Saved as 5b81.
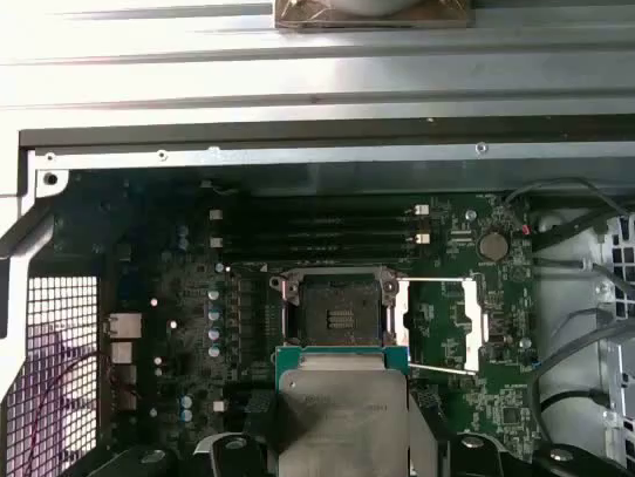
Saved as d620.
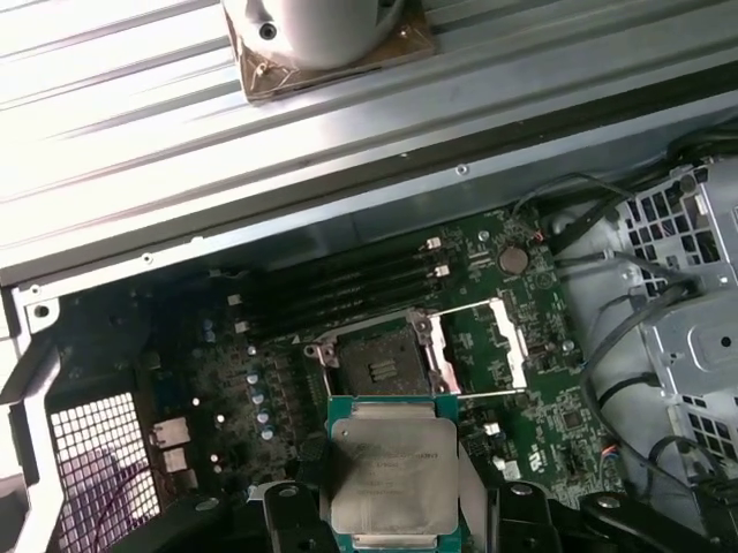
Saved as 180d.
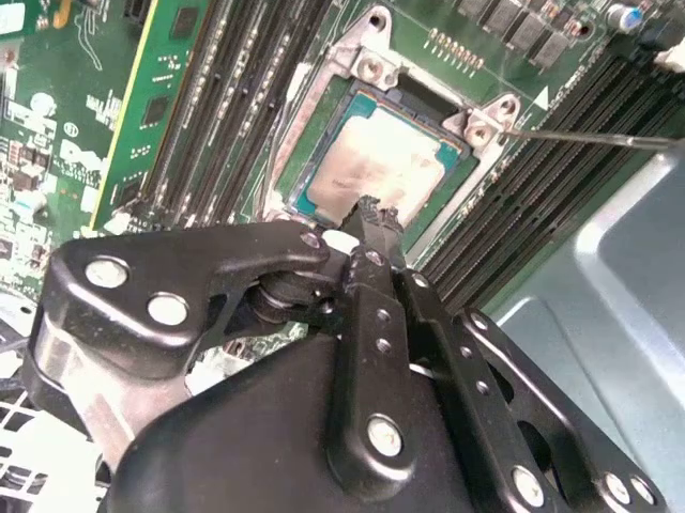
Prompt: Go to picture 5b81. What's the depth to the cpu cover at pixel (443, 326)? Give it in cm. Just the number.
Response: 34.1

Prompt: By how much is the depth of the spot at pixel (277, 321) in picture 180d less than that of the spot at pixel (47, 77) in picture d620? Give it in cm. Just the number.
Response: 27.7

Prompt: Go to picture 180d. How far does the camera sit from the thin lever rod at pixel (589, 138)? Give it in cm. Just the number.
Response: 12.1

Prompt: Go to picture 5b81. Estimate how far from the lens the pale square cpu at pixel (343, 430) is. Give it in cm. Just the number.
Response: 15.7

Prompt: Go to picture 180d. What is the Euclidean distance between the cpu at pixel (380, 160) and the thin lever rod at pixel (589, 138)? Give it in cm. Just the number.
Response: 6.8

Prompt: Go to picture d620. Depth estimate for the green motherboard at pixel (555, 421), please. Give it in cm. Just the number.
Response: 32.8

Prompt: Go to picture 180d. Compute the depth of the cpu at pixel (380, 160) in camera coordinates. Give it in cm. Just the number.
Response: 15.8

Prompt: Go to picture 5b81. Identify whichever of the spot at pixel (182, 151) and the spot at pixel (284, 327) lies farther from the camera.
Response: spot at pixel (284, 327)

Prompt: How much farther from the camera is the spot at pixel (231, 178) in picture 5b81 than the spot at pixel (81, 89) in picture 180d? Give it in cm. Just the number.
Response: 15.4

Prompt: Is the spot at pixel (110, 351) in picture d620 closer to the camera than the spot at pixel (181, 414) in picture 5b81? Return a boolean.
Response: True

